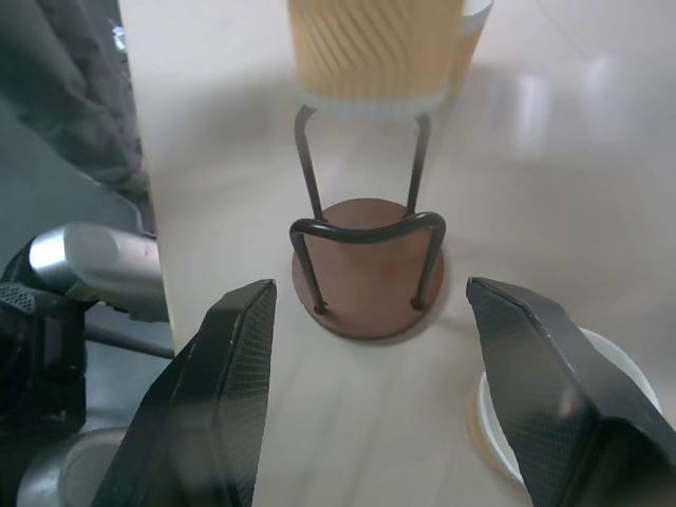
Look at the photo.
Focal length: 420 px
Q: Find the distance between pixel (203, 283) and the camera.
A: 294 mm.
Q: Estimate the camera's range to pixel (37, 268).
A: 414 mm.
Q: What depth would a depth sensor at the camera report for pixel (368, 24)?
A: 110 mm.
